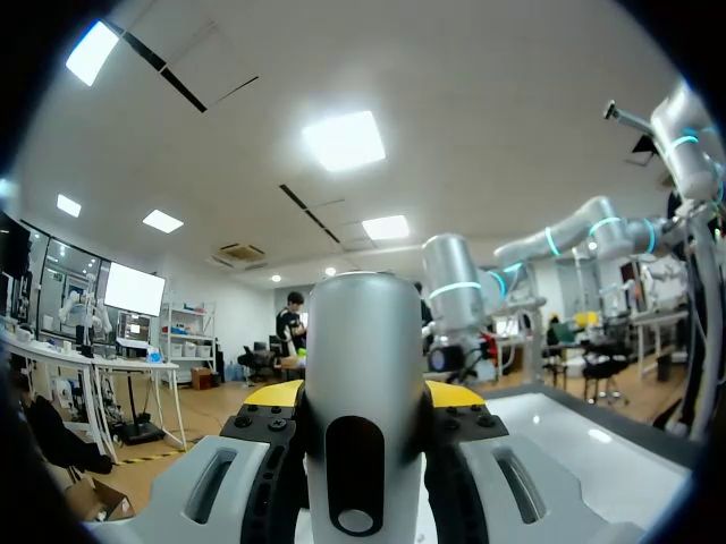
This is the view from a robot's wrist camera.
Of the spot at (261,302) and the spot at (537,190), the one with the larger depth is the spot at (261,302).
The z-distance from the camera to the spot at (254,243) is 3.69 m.
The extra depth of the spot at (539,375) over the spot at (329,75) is 0.52 m.
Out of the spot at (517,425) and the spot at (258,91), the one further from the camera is the spot at (258,91).
